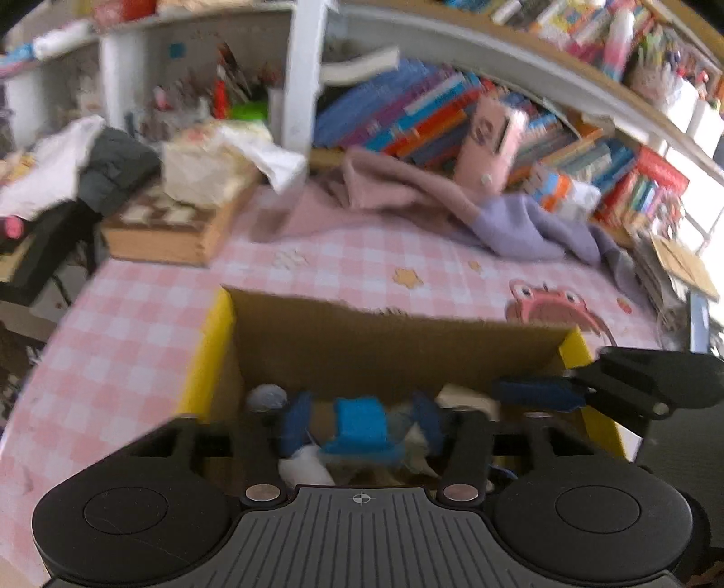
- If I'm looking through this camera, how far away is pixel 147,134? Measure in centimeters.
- Roughly 54.1cm
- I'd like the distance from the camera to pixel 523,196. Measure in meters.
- Roughly 0.443m
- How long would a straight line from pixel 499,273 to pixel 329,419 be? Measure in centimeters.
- Roughly 31.0cm
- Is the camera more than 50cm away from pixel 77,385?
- No
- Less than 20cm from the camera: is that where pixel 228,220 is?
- No
